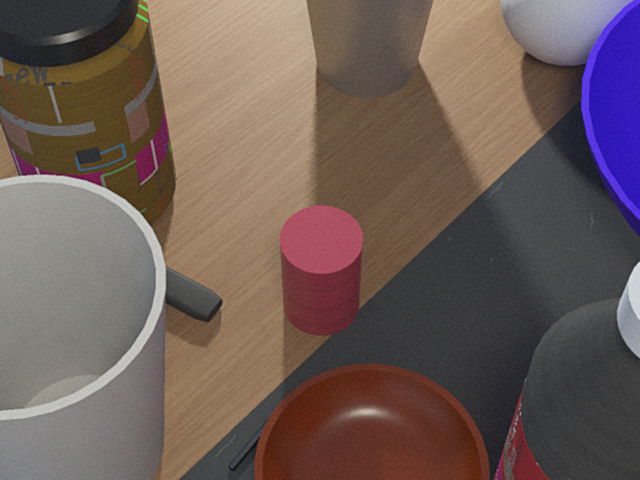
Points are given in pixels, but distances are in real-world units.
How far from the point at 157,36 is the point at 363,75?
4.50 inches

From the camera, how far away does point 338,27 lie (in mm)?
512

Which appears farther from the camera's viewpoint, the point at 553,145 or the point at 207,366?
the point at 553,145

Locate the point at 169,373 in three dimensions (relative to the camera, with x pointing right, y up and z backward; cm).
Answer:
(-6.2, -5.5, -46.6)

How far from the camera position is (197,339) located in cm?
47.5

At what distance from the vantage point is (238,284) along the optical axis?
0.491 m

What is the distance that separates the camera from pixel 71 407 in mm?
333

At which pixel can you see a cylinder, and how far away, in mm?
(321, 269), 437 mm

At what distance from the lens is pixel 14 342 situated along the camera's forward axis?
0.430 m

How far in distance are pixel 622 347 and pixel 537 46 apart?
26.9 centimetres

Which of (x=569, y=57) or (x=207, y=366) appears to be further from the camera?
(x=569, y=57)

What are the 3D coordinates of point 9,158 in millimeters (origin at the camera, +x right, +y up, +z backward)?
(-146, 38, -532)

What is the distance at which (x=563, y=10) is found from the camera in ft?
1.697

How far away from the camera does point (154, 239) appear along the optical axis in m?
0.365

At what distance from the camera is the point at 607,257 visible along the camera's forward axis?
498mm

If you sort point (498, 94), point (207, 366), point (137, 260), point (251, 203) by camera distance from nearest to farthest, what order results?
point (137, 260) < point (207, 366) < point (251, 203) < point (498, 94)

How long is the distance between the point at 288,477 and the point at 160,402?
0.063 meters

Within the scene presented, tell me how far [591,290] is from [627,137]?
0.246 feet
